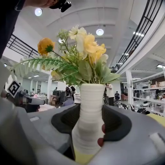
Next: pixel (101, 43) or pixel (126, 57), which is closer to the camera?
pixel (126, 57)
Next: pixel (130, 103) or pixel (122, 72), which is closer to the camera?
pixel (130, 103)
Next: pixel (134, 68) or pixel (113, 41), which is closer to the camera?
pixel (134, 68)
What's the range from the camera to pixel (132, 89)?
roughly 1.88 metres
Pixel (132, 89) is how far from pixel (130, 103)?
roughly 0.84 metres
